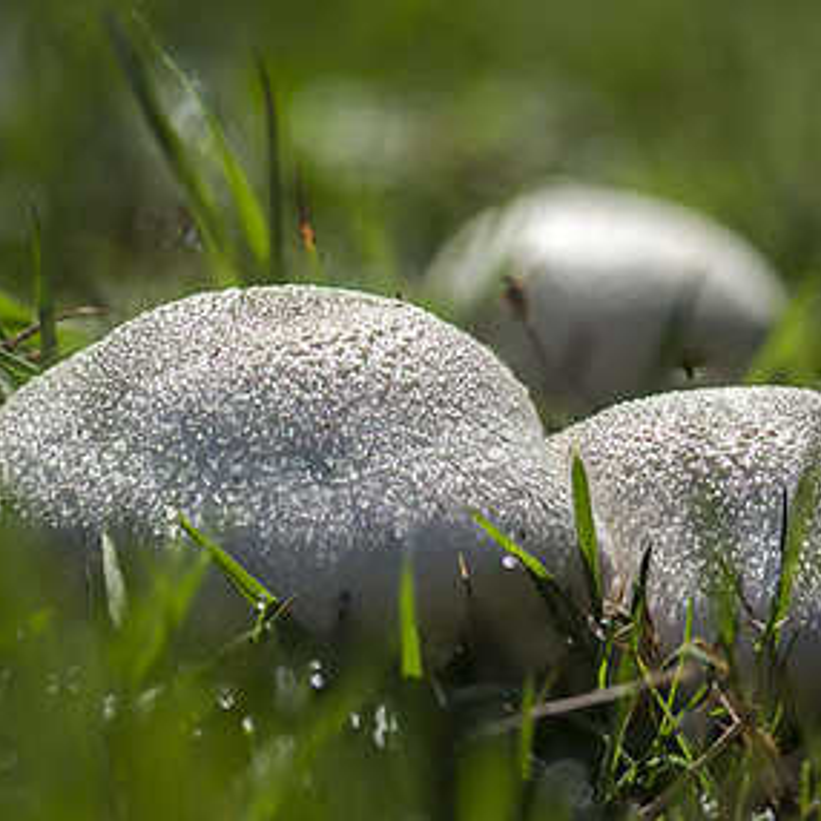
**In this image, which is closer: the tall grass blade at column 219, row 156 or the white mushroom cap at column 297, row 457?**
The white mushroom cap

**Any idea how wide the grass blade at column 173, row 150 is?**
4 mm

**i need the depth for the grass blade at column 173, row 150**
325 mm

**Jaw opening for the tall grass blade at column 219, row 156?**
4 mm

**how long is the white mushroom cap at column 297, row 457**
69 mm

**How far apart are the grass blade at column 173, row 150 and the tall grass blade at column 219, row 156 in real space, point to point?**
7 mm

